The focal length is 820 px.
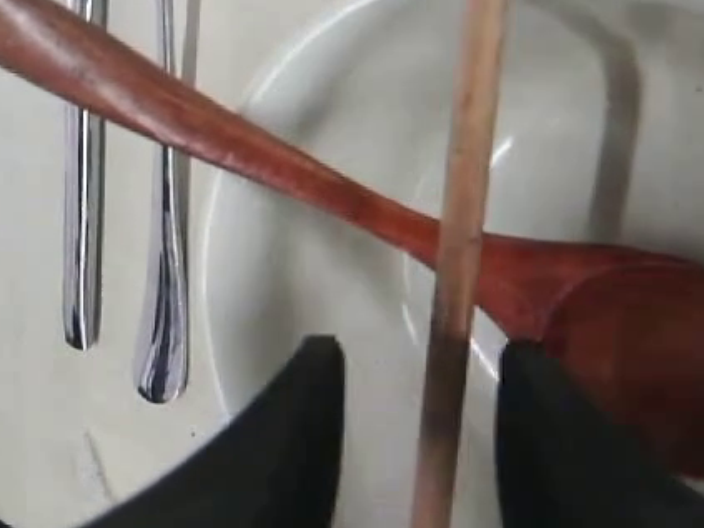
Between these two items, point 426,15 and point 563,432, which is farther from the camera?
point 426,15

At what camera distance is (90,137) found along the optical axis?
24.0 centimetres

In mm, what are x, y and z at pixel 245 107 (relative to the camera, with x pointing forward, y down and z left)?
(139, -27, 18)

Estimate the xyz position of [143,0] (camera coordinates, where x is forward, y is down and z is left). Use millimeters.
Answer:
(217, -70, 55)

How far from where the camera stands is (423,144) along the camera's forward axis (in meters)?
0.17

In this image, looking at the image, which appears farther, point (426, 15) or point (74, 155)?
point (74, 155)

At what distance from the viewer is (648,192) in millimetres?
153

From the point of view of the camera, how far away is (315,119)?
14.4 cm

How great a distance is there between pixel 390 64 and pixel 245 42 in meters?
0.07

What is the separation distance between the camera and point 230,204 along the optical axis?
0.489 feet

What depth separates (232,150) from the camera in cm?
13.5

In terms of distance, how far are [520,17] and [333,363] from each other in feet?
0.25

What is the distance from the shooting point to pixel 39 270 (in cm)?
27.2

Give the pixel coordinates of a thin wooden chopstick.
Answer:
(475, 75)

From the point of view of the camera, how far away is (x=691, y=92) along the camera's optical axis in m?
0.14

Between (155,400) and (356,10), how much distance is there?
0.16 metres

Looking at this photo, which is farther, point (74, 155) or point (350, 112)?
point (74, 155)

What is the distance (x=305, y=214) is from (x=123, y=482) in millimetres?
155
